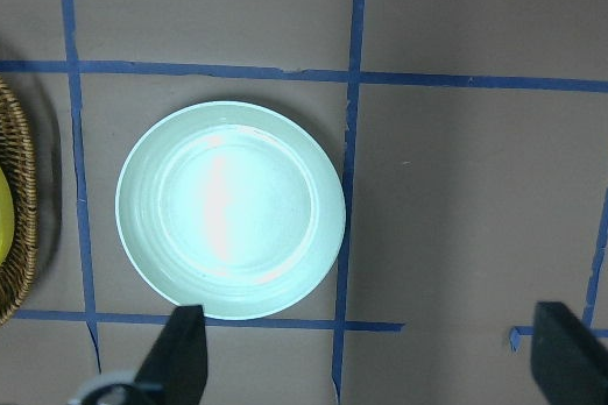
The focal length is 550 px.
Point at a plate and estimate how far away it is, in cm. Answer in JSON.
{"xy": [230, 203], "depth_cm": 48.5}
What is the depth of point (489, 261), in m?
0.51
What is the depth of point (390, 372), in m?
0.54
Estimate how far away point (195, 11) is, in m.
0.45
